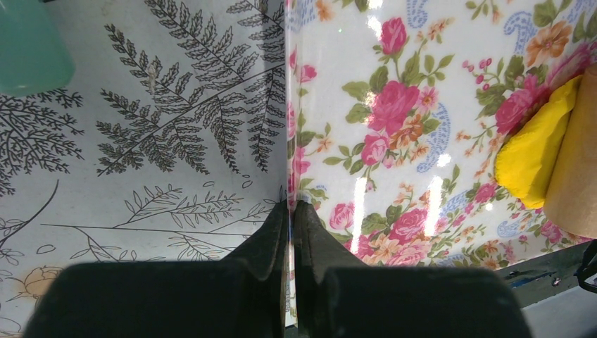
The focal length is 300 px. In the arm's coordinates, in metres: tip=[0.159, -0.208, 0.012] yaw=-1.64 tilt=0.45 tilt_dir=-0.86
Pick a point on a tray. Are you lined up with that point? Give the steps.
Tray: pixel (422, 105)
Going straight down, the gripper lands at: (293, 205)
Gap right in the picture ≈ 0.063 m
Gap up in the picture ≈ 0.046 m
Picture right, in the arm's axes = (cos(yaw), sin(yaw)) = (cos(-1.64), sin(-1.64)) = (-0.069, -0.998)
Picture up, in the arm's axes = (-sin(yaw), cos(yaw)) = (0.998, -0.069)
Move = gap right * picture right + gap up * picture up = 0.063 * (-0.069, -0.998) + 0.046 * (0.998, -0.069) = (0.042, -0.066) m
Goal = tip + move = (0.159, -0.208) + (0.042, -0.066) = (0.201, -0.274) m
Length of the move = sqrt(0.042^2 + (-0.066)^2) = 0.078 m
Lined up (within 0.02 m)? 0.078 >= 0.02, so no
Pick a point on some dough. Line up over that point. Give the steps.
Dough: pixel (531, 158)
Going straight down, the gripper lands at: (293, 205)
Gap right in the picture ≈ 0.146 m
Gap up in the picture ≈ 0.007 m
Picture right, in the arm's axes = (cos(yaw), sin(yaw)) = (cos(-1.64), sin(-1.64)) = (-0.069, -0.998)
Picture up, in the arm's axes = (-sin(yaw), cos(yaw)) = (0.998, -0.069)
Move = gap right * picture right + gap up * picture up = 0.146 * (-0.069, -0.998) + 0.007 * (0.998, -0.069) = (-0.003, -0.146) m
Goal = tip + move = (0.159, -0.208) + (-0.003, -0.146) = (0.156, -0.354) m
Length of the move = sqrt((-0.003)^2 + (-0.146)^2) = 0.146 m
Lined up to begin with (within 0.02 m)? 0.146 >= 0.02, so no
